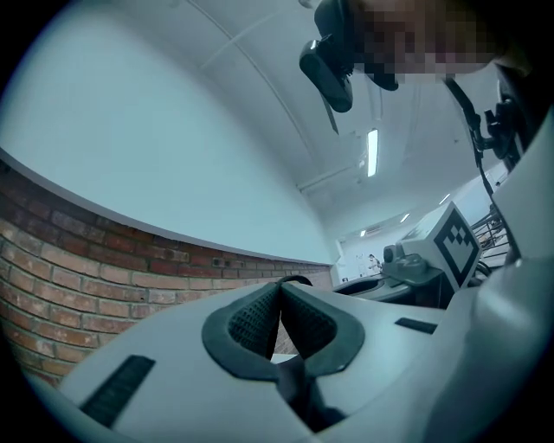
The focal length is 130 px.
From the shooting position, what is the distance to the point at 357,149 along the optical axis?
2200 millimetres

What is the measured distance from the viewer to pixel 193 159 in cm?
54.8

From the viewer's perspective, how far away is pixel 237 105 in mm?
1267

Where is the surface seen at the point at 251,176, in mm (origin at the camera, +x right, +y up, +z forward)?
(-211, 347, 1011)

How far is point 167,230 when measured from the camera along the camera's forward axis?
0.374 metres

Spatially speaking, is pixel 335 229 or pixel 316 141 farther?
pixel 335 229

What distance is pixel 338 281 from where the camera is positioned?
3004 millimetres

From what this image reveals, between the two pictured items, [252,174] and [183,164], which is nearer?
[183,164]

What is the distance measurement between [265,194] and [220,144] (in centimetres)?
54.1

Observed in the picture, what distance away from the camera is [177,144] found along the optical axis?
0.474 meters

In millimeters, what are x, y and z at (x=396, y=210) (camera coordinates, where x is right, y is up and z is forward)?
(3111, 246, 2756)

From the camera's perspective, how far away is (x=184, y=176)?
1.591ft

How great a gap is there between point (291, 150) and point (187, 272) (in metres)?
2.243

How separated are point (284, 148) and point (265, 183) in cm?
121.3

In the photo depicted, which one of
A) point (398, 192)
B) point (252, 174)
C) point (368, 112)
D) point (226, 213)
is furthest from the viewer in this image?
point (398, 192)

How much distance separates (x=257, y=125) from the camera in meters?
1.635

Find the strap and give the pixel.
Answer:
(298, 388)

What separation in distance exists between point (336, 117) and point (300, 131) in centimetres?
62.1
